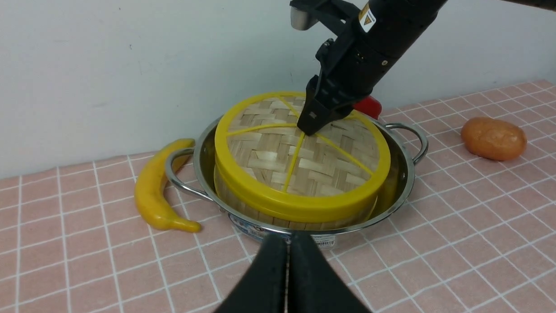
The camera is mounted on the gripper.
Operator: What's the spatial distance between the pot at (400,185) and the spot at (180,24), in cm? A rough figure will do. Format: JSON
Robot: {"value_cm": 34}
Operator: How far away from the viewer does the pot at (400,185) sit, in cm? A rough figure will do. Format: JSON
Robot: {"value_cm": 49}
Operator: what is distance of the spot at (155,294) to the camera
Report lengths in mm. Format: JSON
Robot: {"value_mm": 430}
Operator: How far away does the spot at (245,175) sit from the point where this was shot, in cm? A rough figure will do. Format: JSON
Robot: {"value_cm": 45}
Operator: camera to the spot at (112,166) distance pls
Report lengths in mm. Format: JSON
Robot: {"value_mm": 585}
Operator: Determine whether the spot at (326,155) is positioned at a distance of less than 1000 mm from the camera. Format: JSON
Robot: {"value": true}
